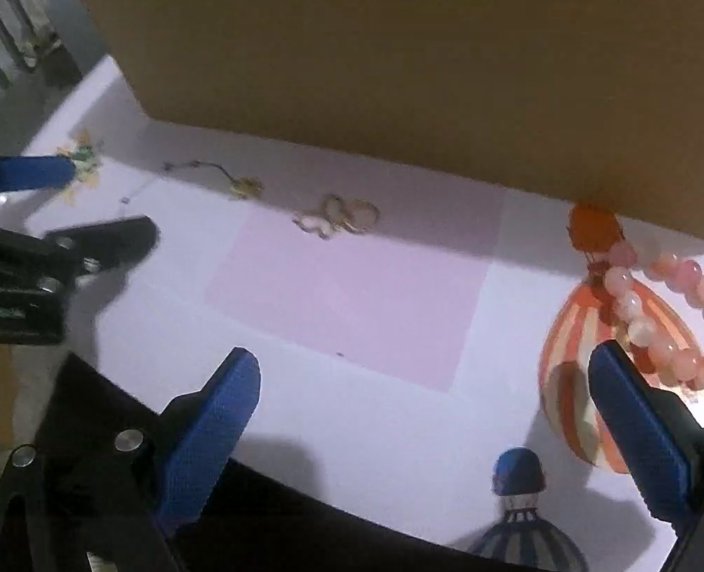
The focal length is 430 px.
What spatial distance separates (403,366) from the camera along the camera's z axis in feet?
0.426

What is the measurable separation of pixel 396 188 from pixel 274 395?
0.087 metres

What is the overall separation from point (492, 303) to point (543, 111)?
6.2 cm

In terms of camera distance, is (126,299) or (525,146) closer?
(525,146)

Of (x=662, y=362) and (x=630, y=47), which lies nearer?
(x=630, y=47)

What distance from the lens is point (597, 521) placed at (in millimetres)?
95

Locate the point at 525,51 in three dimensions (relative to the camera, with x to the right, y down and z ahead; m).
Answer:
(0.043, -0.060, 0.091)

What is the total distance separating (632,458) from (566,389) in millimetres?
39

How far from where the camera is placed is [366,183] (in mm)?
163

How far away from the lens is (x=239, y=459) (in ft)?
0.422

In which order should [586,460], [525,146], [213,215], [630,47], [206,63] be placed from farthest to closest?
[213,215] → [206,63] → [525,146] → [586,460] → [630,47]

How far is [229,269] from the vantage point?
0.524ft

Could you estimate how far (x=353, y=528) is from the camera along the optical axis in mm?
113

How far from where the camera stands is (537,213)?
14.1 cm

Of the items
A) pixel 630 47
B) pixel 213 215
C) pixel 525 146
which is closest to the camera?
pixel 630 47

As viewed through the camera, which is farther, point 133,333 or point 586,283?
point 133,333

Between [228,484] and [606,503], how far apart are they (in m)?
0.115

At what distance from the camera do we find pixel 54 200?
0.684ft

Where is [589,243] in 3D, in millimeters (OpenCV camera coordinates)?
(81, -13, 132)

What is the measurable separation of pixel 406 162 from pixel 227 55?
0.270 ft

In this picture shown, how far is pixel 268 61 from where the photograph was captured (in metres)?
0.137

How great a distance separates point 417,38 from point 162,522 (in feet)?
0.419

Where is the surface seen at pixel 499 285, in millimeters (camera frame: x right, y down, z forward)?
(48, 0, 133)
